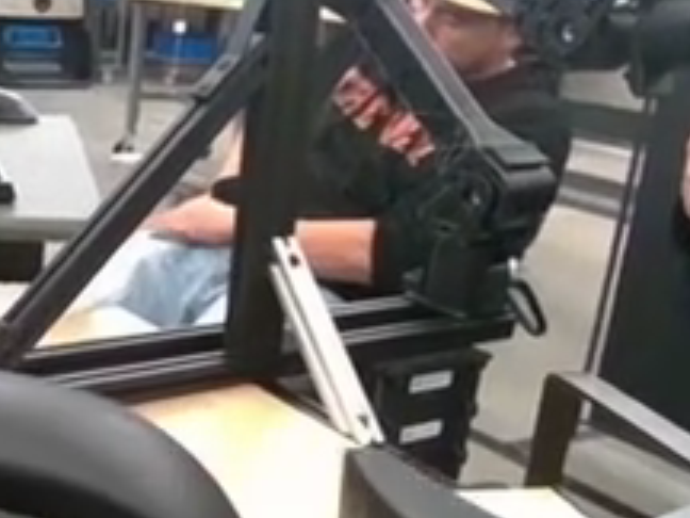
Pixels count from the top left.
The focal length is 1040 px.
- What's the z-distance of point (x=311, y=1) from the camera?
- 26.2 in, roughly.
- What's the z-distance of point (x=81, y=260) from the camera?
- 25.9 in, roughly.
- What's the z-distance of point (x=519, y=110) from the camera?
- 37.2 in, roughly.
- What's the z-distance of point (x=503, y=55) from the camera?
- 36.2 in, roughly.
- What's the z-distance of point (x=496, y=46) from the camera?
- 36.0 in, roughly.
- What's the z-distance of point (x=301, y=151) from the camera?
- 27.5 in, roughly.
